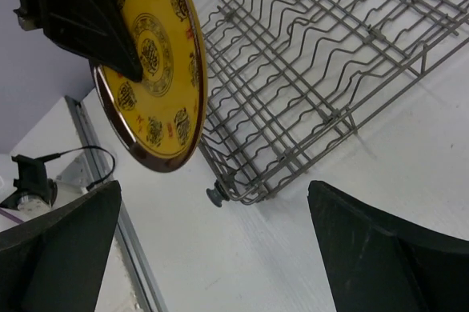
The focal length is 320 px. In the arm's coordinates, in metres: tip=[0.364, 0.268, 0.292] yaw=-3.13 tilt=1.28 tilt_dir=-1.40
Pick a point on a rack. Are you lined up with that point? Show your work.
Rack: pixel (320, 32)
Where the gripper would land, going straight down: (329, 238)
Error right in the image ≈ 0.034 m (measured parallel to the ground, though from here the point appears left of the landing spot)
Error up in the image ≈ 0.306 m
Image right, in the arm's axes = (cos(yaw), sin(yaw)) = (cos(-3.13), sin(-3.13)) = (-1.000, -0.012)
Image up, in the arm's axes = (-sin(yaw), cos(yaw)) = (0.012, -1.000)
Move = error right × image right + error up × image up = 0.034 × (-1.000, -0.012) + 0.306 × (0.012, -1.000) = (-0.030, -0.306) m
Target = tip + move = (0.364, 0.268) + (-0.030, -0.306) = (0.334, -0.038) m
Distance to move = √((-0.030)² + (-0.306)²) = 0.307 m
Lined up (within 0.02 m)? 0.307 ≥ 0.02, so no
